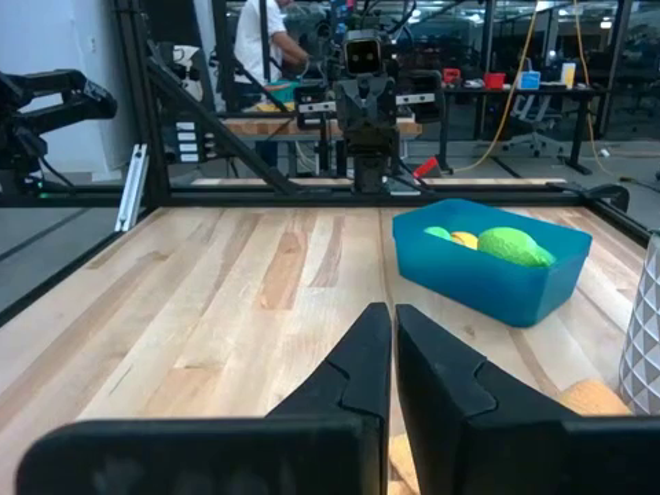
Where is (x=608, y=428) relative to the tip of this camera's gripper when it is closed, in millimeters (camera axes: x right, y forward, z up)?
(5, -73, 3)

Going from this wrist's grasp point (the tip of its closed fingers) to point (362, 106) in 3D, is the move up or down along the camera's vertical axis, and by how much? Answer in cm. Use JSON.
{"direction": "up", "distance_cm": 19.0}

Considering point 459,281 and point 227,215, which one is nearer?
point 459,281

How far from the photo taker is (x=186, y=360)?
389mm

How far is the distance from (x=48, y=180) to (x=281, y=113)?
3.851 feet

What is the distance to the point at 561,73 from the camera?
3.773 meters

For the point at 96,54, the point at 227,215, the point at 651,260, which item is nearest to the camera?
the point at 651,260

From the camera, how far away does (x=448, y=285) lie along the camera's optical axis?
0.463 meters

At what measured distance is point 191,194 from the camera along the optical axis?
794 millimetres

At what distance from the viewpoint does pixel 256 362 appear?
384mm

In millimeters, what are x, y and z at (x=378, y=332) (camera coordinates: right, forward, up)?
(10, 89, -17)

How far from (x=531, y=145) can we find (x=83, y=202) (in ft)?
15.772

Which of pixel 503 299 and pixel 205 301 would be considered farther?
pixel 205 301

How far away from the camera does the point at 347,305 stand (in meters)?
0.462

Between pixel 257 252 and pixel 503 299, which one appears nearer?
pixel 503 299

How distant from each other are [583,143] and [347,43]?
496.6 centimetres

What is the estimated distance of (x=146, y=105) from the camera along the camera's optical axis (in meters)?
0.718

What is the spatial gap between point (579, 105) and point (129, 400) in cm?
474.2

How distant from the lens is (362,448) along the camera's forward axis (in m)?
0.036

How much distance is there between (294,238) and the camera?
0.641 metres

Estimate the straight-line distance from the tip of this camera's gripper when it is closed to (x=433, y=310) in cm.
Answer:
35.7

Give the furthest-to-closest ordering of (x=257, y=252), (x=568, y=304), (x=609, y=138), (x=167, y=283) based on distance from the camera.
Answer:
(x=609, y=138) → (x=257, y=252) → (x=167, y=283) → (x=568, y=304)

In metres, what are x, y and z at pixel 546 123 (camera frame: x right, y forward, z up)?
(2.229, 4.442, 1.280)

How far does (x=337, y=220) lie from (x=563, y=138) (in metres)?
4.776

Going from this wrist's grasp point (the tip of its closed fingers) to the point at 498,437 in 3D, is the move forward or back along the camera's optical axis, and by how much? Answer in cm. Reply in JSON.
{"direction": "back", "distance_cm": 5.6}

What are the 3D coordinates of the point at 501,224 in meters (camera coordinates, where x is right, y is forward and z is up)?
(0.204, 0.520, 0.027)

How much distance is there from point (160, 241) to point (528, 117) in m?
4.571
